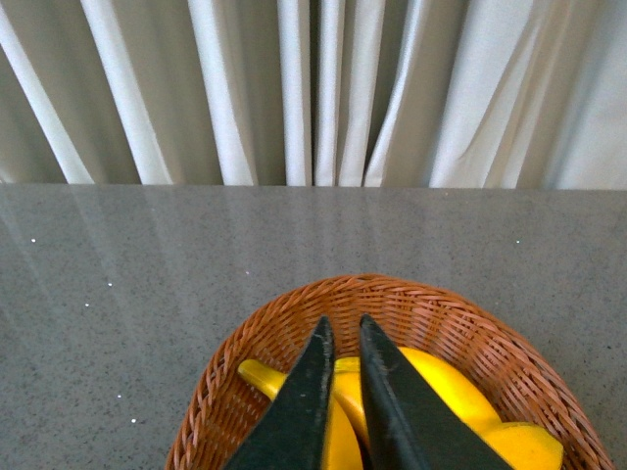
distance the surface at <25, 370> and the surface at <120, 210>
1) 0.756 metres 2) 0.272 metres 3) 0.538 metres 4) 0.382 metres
2
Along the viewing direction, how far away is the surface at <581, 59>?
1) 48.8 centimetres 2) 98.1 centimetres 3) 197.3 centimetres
1
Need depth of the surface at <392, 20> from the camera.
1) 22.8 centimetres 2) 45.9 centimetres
2
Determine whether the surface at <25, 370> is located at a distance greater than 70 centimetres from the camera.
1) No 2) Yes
1
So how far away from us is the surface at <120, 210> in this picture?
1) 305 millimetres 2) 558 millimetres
2
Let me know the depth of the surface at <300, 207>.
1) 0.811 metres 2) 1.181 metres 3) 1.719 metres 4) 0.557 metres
4
